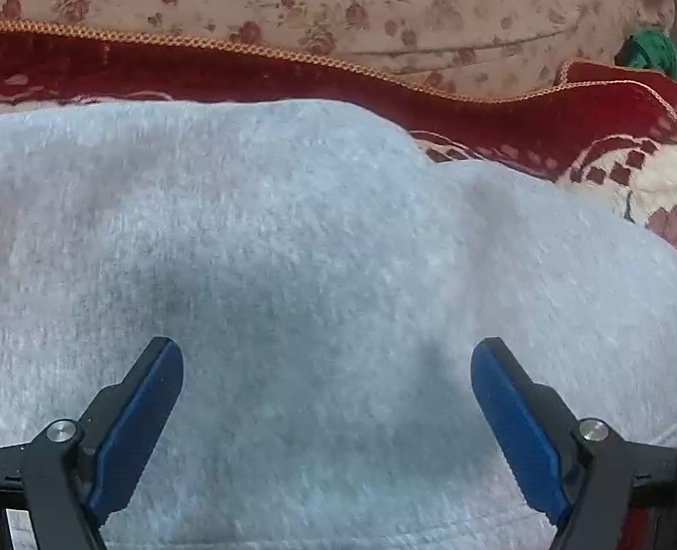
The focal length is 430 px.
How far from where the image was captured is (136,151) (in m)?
0.159

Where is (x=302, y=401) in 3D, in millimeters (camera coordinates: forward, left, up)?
(149, 13, -46)

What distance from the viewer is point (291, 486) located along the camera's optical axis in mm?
133

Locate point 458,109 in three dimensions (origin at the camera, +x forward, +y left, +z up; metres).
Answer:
(0.466, -0.145, 0.196)

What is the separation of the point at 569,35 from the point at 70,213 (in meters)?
0.638

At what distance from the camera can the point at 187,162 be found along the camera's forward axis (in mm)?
167

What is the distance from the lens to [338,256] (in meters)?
0.170

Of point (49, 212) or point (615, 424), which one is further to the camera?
point (615, 424)

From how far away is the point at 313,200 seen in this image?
17.7 centimetres

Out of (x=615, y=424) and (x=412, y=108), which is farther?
(x=412, y=108)

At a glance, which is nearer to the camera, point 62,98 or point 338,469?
point 338,469

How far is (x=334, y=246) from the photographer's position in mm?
171

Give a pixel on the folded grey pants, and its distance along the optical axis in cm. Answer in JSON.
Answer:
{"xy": [227, 287], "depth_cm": 16.0}

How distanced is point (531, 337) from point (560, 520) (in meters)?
0.123

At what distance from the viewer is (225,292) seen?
15.9cm

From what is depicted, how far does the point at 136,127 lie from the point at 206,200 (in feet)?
0.158

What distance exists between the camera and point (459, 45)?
435 millimetres

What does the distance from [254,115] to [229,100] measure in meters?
0.195
